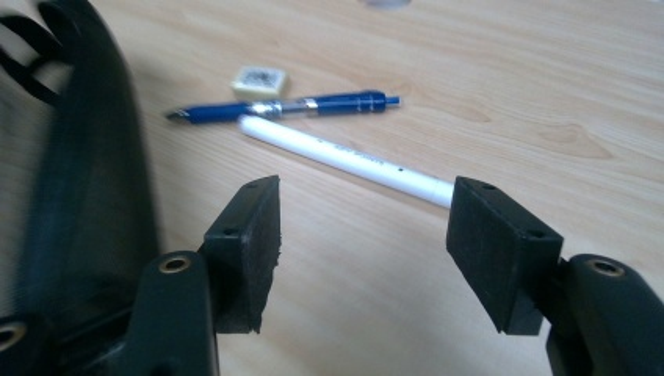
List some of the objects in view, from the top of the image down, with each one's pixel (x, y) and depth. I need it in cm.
white eraser: [251, 83], 22.1 cm
blue pen: [360, 102], 21.2 cm
white marker pen: [437, 191], 17.8 cm
black bag: [88, 232], 11.3 cm

